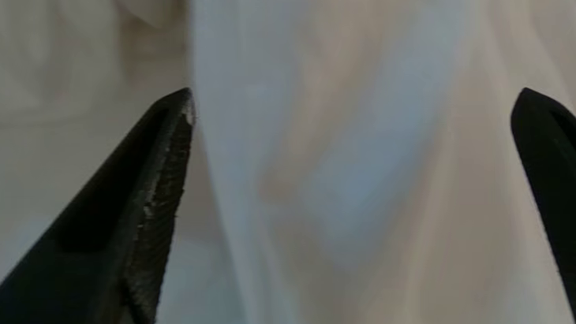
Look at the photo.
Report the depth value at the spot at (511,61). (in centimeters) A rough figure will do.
25 cm.
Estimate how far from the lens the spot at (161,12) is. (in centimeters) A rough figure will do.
25 cm, roughly.
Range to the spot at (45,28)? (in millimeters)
It's about 225 mm away.
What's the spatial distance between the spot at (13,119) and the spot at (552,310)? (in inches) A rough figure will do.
Just about 10 in.
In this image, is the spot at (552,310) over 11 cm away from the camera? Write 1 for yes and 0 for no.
1
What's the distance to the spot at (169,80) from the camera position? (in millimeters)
It's about 241 mm away.
